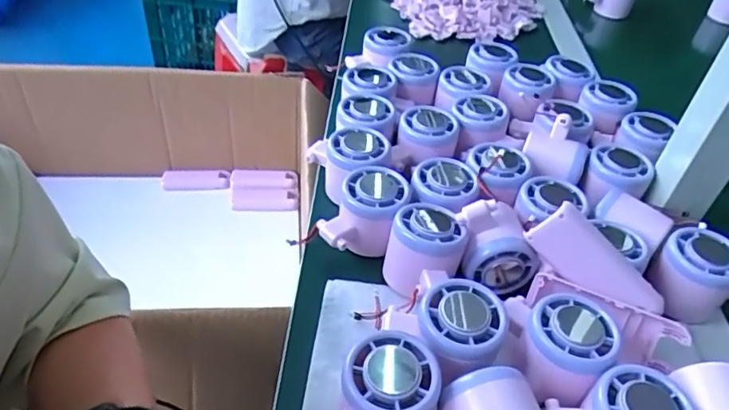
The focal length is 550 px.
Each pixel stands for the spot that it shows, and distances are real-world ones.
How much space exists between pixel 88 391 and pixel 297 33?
38.30 inches

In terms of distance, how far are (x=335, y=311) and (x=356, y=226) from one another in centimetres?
6.8

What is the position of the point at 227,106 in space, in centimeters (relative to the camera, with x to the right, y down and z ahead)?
(-21.2, -15.3, 85.5)

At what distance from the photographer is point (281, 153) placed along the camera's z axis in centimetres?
94.1

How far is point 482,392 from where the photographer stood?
1.013ft

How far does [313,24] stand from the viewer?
3.795 ft

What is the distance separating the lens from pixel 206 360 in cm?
50.8

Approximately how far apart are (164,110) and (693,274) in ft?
2.44

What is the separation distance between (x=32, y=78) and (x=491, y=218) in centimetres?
87.2

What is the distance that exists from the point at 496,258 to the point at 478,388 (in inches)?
4.66

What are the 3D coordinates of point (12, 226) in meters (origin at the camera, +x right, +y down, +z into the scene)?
(-0.183, 0.011, 0.287)

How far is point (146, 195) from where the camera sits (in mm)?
893

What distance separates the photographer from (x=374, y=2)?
3.070 feet

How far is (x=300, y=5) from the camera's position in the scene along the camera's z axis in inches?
45.14

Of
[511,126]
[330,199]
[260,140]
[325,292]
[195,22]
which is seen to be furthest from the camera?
[195,22]

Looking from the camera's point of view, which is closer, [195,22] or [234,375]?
[234,375]

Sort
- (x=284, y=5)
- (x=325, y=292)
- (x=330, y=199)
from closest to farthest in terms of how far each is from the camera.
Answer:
1. (x=325, y=292)
2. (x=330, y=199)
3. (x=284, y=5)

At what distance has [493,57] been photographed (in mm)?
609

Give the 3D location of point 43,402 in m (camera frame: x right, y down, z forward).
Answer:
(-0.202, 0.124, 0.348)

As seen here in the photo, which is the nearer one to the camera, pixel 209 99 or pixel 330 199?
pixel 330 199

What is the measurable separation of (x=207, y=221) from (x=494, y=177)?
550 mm

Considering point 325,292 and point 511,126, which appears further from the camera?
point 511,126

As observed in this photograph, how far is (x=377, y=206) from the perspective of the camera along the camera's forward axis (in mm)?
417
